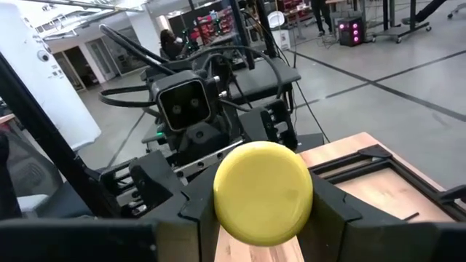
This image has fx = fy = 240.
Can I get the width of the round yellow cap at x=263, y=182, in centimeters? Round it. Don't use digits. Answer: three centimetres
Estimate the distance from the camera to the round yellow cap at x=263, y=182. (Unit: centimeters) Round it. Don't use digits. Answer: eight centimetres
